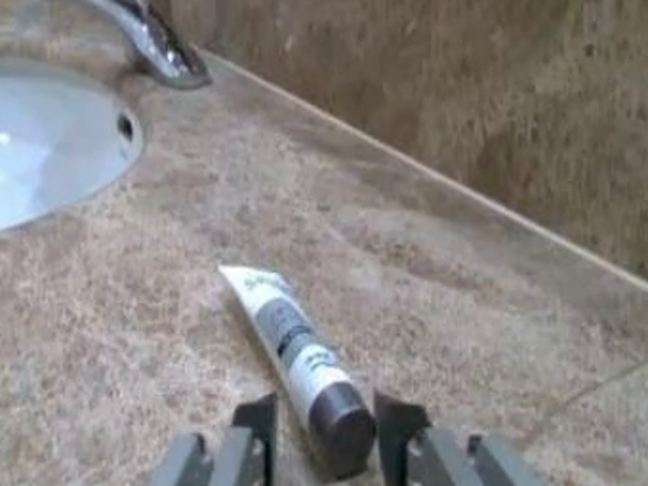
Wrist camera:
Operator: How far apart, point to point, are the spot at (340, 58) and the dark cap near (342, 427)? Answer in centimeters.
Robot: 33.1 cm
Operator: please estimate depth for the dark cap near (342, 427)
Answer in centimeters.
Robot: 21.5 cm
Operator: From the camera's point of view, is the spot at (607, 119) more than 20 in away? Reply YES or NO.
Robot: NO
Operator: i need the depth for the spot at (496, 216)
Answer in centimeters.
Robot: 38.9 cm
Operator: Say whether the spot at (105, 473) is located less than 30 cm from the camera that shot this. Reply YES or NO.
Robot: YES
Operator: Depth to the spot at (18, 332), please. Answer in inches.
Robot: 10.9 in
